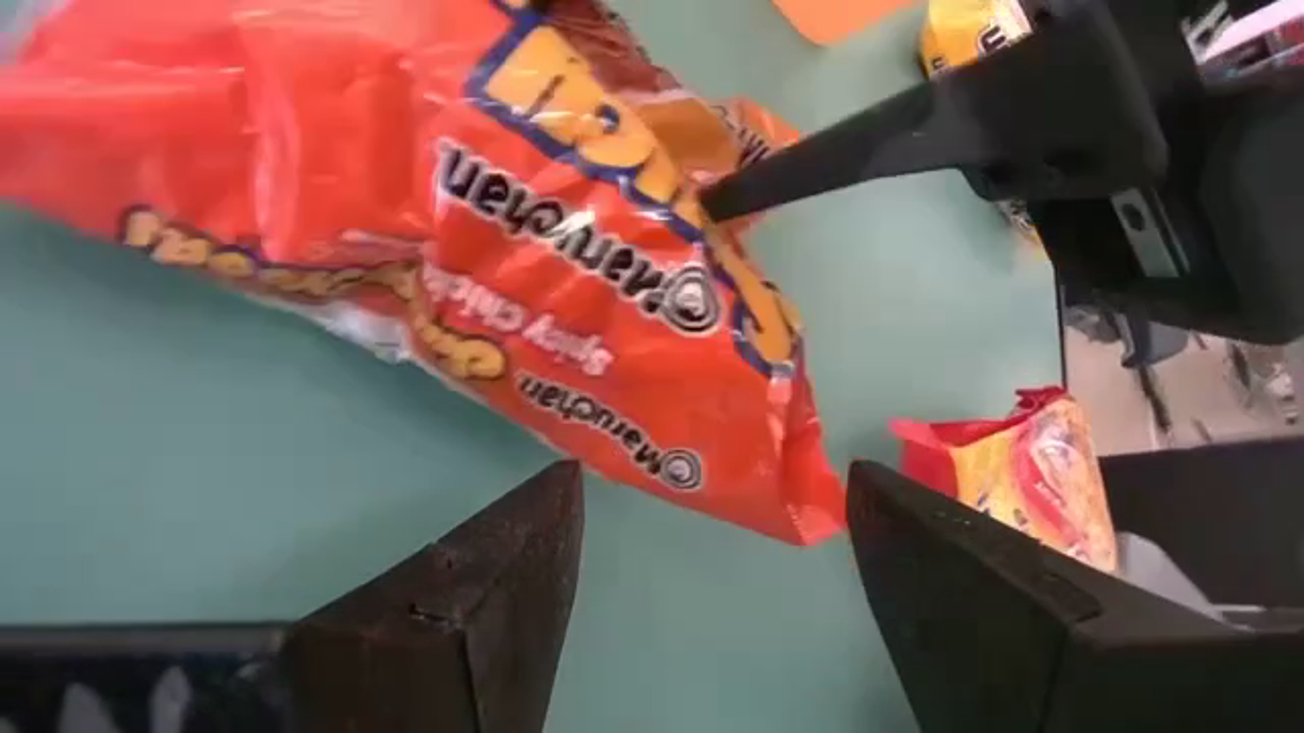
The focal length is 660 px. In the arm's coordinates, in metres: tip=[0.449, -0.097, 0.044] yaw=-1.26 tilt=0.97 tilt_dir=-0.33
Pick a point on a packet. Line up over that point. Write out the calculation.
Packet: at (803, 518)
Spot straight below the gripper: (718, 489)
Gap right in the picture ≈ 0.017 m
Gap up in the picture ≈ -0.003 m
Picture right, in the arm's axes = (cos(yaw), sin(yaw)) = (cos(-1.26), sin(-1.26)) = (0.306, -0.952)
Picture up, in the arm's axes = (-sin(yaw), cos(yaw)) = (0.952, 0.306)
Move = gap right × picture right + gap up × picture up = 0.017 × (0.306, -0.952) + (-0.003) × (0.952, 0.306) = (0.002, -0.017) m
Target = tip + move = (0.449, -0.097) + (0.002, -0.017) = (0.451, -0.114) m
Length of the move = √(0.002² + (-0.017)²) = 0.017 m
Lined up before moving (within 0.02 m)? 0.017 < 0.02, so yes
